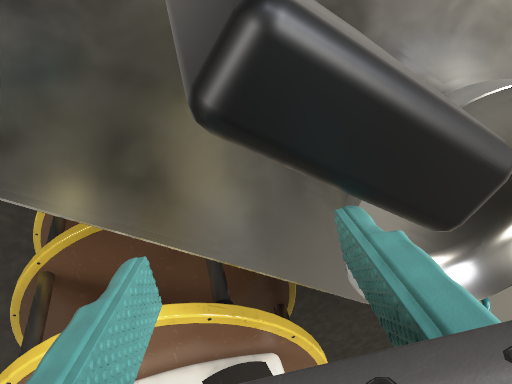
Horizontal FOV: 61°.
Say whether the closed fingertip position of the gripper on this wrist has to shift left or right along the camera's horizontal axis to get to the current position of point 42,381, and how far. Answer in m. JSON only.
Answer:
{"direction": "left", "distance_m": 0.048}

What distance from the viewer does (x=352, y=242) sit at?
5.82 inches

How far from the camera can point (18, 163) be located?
0.42m

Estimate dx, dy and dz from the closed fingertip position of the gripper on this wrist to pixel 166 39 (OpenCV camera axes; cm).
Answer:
(-7.4, -16.1, 19.6)

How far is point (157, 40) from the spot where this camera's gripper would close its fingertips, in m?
0.27

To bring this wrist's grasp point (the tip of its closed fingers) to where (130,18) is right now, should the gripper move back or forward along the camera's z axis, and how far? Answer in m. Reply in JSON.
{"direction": "forward", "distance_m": 0.179}

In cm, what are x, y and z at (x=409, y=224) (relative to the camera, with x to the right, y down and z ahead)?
(20.5, 4.3, 57.8)

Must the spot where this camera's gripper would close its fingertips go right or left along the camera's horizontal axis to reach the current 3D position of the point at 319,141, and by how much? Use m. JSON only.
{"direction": "right", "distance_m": 0.026}

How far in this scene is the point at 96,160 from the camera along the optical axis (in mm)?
434

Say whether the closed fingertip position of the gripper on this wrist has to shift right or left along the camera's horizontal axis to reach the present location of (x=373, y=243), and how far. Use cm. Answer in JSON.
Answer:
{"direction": "right", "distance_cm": 4.1}

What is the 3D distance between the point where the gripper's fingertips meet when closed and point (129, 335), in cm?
5.9

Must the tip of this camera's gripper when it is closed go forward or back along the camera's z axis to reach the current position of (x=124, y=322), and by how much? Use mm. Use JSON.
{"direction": "back", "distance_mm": 41}

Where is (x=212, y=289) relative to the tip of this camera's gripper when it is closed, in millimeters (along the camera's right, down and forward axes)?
(-63, 123, 489)

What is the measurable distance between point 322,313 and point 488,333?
7.272ft

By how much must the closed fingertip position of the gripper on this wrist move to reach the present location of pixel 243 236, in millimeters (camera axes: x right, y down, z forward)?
(-11, 27, 355)

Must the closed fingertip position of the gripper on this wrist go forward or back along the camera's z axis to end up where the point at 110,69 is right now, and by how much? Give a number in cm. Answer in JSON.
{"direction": "forward", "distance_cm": 20.0}

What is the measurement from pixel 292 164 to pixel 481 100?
1.302ft

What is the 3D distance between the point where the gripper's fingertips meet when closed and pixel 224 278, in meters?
0.52

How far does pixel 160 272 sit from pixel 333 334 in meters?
1.71

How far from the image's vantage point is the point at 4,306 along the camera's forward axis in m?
1.70
